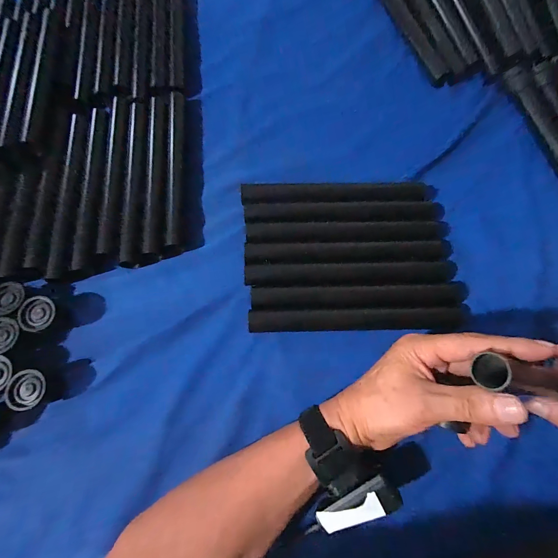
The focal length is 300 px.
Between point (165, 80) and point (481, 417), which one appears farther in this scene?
point (165, 80)

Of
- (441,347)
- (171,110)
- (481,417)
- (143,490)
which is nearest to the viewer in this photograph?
(481,417)

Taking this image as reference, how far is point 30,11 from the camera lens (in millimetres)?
434

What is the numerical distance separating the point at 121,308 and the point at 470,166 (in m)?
0.47

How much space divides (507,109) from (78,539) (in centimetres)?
70.1

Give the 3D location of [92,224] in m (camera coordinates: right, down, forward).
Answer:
(-0.212, -0.061, 0.345)

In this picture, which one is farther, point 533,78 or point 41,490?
point 533,78

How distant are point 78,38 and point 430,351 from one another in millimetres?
606

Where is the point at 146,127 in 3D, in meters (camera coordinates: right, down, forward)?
(-0.173, -0.198, 0.397)

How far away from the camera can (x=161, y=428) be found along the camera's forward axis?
30.3cm

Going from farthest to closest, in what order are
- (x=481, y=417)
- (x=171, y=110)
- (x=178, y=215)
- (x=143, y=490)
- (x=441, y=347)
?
(x=171, y=110), (x=178, y=215), (x=143, y=490), (x=441, y=347), (x=481, y=417)

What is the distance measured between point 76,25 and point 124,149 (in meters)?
0.24

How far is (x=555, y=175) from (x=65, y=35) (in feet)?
2.27

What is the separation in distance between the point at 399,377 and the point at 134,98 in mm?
463

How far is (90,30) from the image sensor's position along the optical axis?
450mm

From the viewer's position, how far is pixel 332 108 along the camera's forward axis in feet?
1.39

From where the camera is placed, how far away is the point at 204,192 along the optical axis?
38.0cm

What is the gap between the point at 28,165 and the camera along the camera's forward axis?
353mm

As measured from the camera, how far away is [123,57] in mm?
430

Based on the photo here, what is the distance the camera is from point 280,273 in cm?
33.7

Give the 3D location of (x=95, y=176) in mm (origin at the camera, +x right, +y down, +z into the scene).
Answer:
(-221, -123, 366)

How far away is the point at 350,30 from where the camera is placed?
462mm
